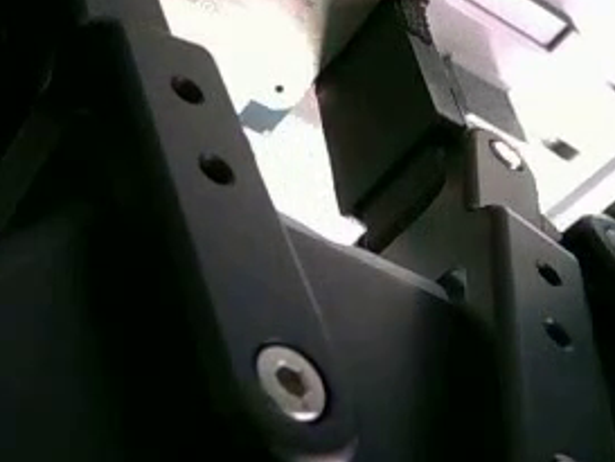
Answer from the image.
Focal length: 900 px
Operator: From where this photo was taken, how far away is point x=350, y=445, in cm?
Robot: 7.1 centimetres.
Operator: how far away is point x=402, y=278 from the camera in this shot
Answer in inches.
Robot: 4.0 inches.
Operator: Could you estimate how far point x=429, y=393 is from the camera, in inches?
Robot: 3.6 inches.
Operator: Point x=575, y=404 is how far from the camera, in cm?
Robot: 9.3 centimetres.
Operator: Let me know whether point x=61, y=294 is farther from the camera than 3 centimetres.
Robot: Yes.
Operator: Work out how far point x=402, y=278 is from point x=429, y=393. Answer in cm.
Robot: 1.5 centimetres.
